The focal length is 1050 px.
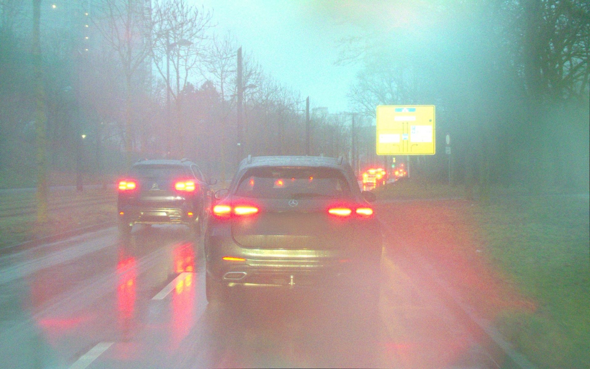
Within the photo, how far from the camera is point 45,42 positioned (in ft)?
76.6

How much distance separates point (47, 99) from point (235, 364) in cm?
1473

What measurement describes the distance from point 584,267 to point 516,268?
1019 millimetres

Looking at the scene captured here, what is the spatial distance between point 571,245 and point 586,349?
10.5 m

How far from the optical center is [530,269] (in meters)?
14.1

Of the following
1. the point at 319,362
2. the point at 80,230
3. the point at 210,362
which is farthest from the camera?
the point at 80,230

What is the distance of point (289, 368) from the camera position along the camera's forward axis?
1008cm

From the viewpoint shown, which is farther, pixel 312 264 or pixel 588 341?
pixel 312 264

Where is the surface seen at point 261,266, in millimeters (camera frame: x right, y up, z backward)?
(-308, -811, -10091)

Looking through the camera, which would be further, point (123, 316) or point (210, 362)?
point (123, 316)

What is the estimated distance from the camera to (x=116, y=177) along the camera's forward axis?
72.8 ft

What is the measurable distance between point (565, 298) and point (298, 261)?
291 cm

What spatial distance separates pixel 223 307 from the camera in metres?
10.0

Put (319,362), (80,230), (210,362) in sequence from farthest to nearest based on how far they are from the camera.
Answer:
(80,230) > (319,362) > (210,362)

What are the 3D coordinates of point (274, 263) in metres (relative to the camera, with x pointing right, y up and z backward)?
(-0.18, -0.79, -10.13)

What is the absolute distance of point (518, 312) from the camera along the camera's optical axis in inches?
381

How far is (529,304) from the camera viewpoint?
10505 mm

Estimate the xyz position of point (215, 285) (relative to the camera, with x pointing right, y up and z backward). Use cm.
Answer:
(-74, -100, -1008)

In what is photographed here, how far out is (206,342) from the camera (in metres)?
9.91

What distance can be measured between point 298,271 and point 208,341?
1.08m

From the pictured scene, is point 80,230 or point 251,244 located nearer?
point 251,244

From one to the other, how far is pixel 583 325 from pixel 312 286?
2.52 m

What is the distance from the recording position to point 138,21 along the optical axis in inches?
1324
